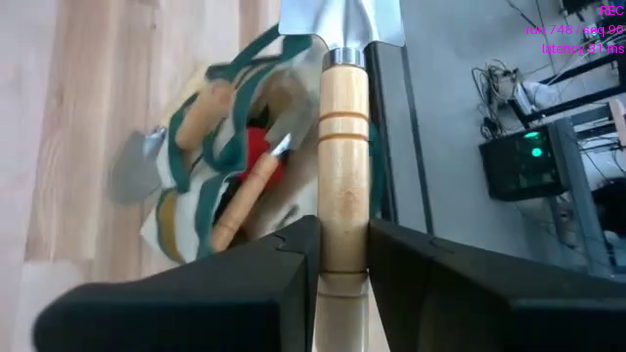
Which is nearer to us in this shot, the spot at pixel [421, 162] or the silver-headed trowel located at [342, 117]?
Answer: silver-headed trowel located at [342, 117]
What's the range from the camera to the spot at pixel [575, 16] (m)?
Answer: 3.95
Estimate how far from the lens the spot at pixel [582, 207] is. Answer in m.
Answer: 2.41
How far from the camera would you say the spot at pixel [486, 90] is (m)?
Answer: 3.26
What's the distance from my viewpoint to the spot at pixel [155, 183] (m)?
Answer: 0.30
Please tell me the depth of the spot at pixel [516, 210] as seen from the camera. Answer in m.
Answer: 3.01
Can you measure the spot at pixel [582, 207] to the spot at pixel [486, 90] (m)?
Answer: 1.44
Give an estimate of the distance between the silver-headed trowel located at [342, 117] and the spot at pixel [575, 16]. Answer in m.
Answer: 5.45
